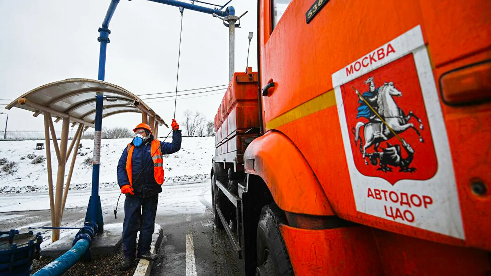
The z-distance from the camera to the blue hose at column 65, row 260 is 2.74 m.
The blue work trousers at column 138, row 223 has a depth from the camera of 3.46 m.
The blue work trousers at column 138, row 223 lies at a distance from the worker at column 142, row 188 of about 0.44 m.
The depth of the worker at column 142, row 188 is 3.42 m.
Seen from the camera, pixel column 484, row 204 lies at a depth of 1.03 m.
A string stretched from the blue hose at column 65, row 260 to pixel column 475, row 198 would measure 3.27 m.
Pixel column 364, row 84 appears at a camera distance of 1.29 m.
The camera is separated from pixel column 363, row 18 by 1.30 m.
